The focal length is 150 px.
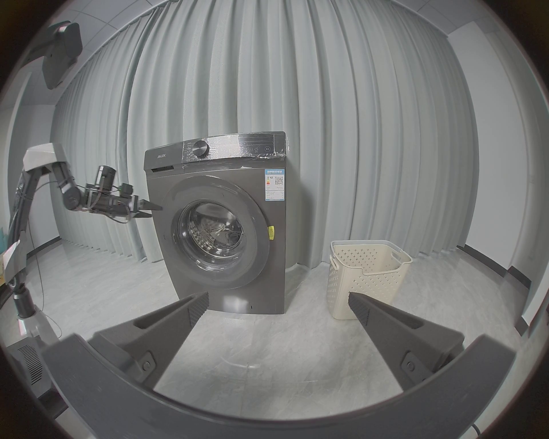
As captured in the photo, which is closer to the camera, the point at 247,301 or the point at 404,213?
the point at 247,301

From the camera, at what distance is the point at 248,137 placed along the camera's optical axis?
0.458 meters

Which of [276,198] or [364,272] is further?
[364,272]

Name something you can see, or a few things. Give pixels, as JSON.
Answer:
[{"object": "machine", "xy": [217, 228]}]

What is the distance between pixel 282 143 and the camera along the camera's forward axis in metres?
0.459

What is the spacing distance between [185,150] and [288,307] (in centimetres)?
89.4

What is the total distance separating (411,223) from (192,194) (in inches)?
59.81

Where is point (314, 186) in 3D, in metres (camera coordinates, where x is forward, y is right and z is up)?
(0.926, 0.258, 0.209)

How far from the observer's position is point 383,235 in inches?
39.25

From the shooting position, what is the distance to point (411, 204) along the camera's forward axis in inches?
35.67

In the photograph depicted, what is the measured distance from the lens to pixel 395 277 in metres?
0.536

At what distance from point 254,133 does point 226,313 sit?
860mm

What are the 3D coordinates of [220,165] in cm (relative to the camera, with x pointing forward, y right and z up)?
(47.9, -18.5, 18.6)

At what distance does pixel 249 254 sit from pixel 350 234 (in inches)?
31.35

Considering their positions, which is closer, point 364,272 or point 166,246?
point 166,246

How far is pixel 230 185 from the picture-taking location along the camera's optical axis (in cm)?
48.5

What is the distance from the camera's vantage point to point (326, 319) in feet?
2.152

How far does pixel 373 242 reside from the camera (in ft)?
2.465
